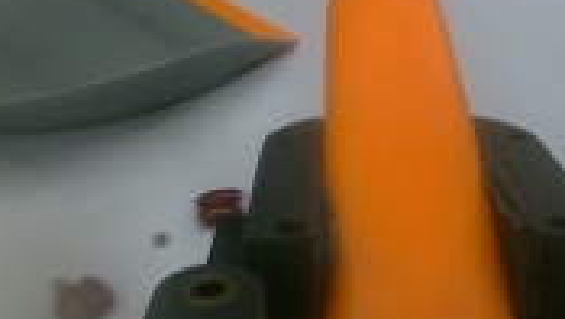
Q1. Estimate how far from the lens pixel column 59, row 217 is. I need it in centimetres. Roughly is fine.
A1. The camera is 25cm from pixel column 59, row 217.

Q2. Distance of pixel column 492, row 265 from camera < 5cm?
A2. No

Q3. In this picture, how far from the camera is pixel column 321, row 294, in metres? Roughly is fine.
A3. Depth: 0.08m.

